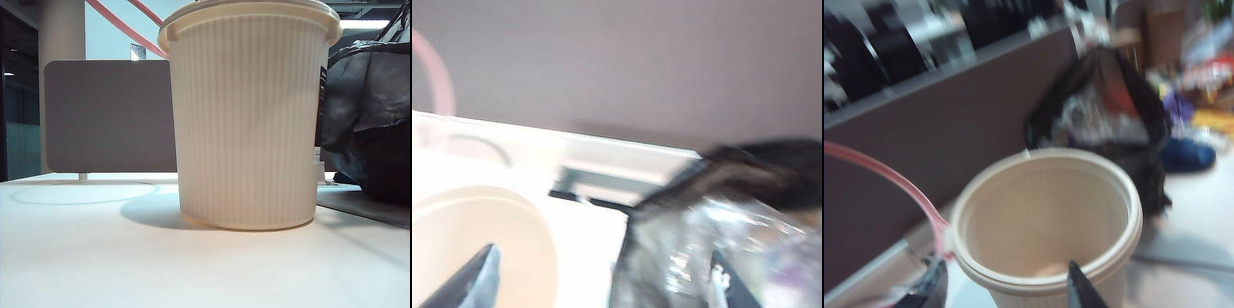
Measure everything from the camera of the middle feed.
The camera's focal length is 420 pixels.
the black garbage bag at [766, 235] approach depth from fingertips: 6.5in
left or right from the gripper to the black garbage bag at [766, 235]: Right
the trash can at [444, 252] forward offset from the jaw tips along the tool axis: 9.2in
